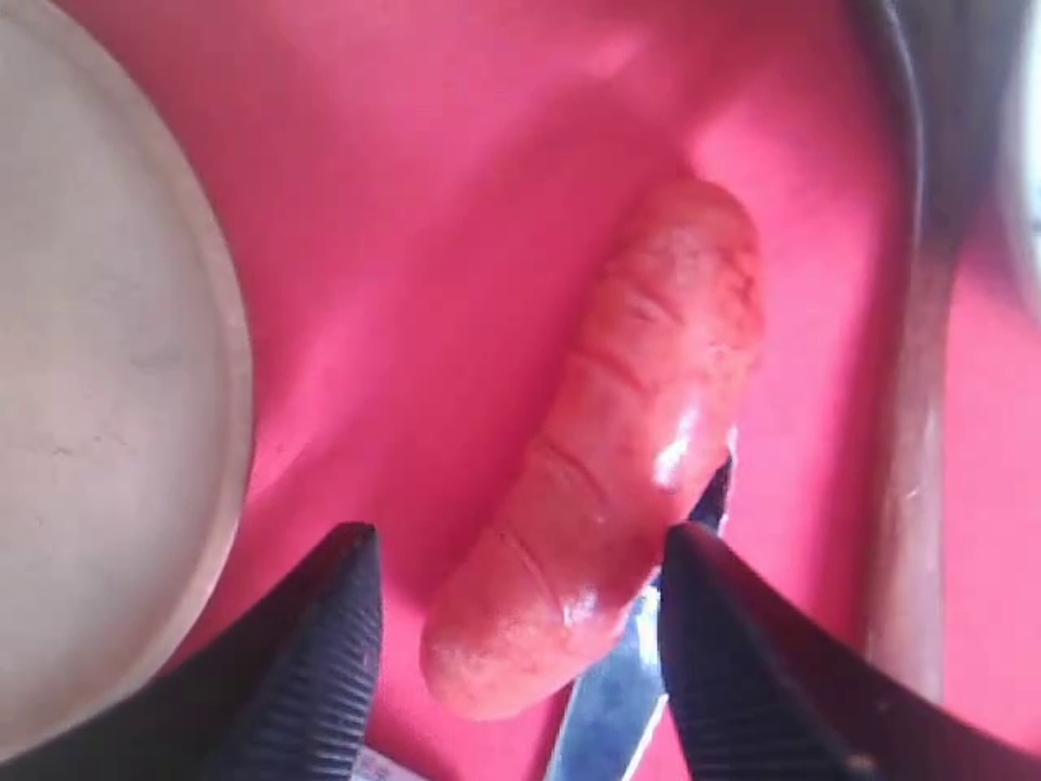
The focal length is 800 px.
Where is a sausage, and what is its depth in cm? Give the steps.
Position in the image: (620, 456)
Endpoints: (483, 720), (744, 208)
Apparent size = sqrt((744 - 483)**2 + (720 - 208)**2) = 575 px
Actual size ~ 9.1 cm
Depth = focal length * actual size / apparent size = 800 * 9.1 / 575 = 12.7 cm
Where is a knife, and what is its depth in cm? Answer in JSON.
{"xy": [607, 726], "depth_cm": 14.9}
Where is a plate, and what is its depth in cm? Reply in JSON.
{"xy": [98, 407], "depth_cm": 14.4}
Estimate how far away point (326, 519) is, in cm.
15.0
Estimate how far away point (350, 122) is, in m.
0.139
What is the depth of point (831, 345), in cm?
13.8
